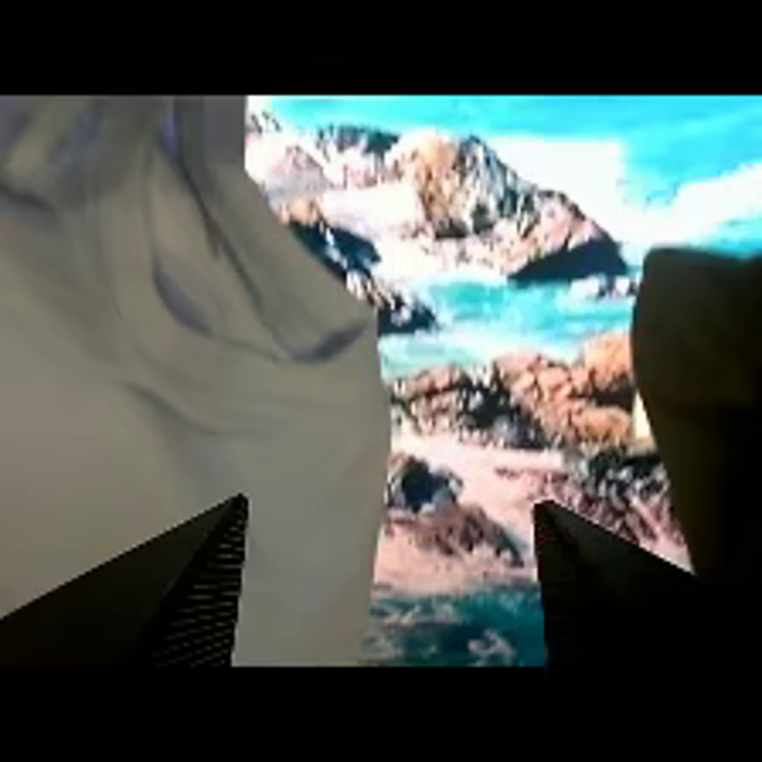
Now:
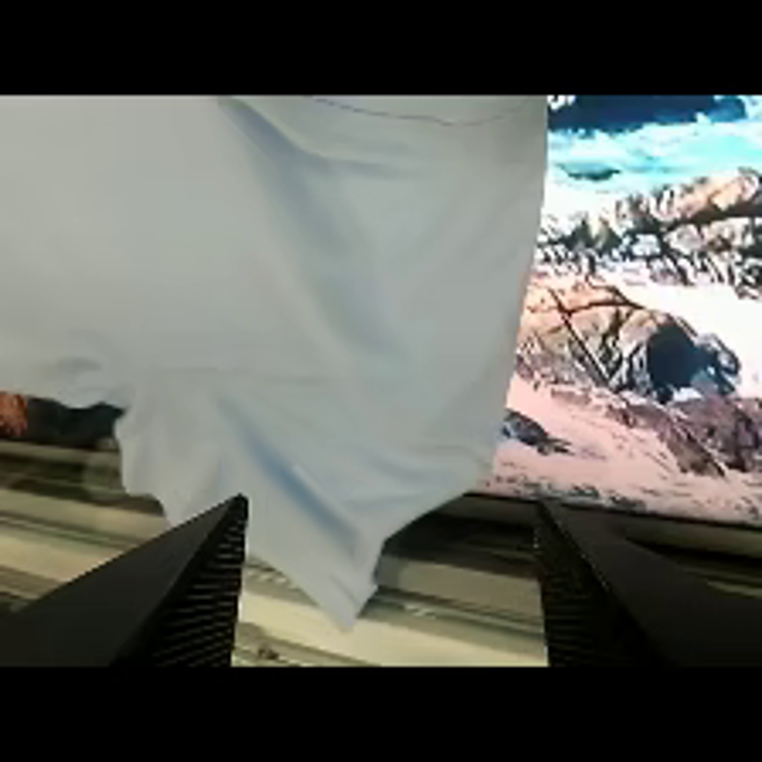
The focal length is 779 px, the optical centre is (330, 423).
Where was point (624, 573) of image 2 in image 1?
on the gripper
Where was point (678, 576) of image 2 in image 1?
on the gripper
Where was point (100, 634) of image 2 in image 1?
on the gripper
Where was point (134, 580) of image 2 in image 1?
on the gripper
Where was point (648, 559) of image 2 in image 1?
on the gripper
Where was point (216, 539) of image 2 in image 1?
on the gripper
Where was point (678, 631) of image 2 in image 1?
on the gripper
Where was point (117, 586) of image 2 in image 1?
on the gripper
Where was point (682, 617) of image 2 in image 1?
on the gripper
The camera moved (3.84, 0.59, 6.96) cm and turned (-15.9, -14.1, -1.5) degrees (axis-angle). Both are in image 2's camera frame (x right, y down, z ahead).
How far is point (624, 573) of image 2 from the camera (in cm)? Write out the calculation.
In image 1: it moves with the camera, so can't triangulate
Depth ≈ 13.6 cm
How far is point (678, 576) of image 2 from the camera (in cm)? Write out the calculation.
In image 1: it moves with the camera, so can't triangulate
Depth ≈ 13.3 cm
